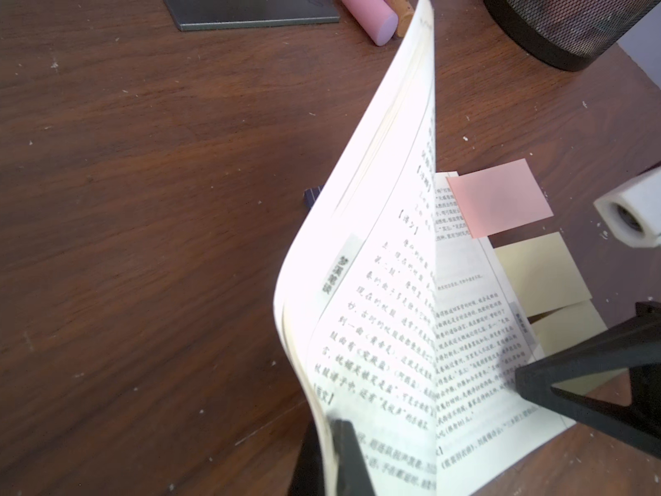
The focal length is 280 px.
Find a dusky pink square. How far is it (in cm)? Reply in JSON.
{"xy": [498, 195], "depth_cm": 23.4}
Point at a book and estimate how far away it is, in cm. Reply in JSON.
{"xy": [405, 331], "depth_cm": 11.6}
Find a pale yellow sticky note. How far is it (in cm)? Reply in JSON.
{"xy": [543, 273], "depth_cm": 21.8}
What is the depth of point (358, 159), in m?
0.105
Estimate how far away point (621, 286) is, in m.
0.240
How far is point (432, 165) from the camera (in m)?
0.124
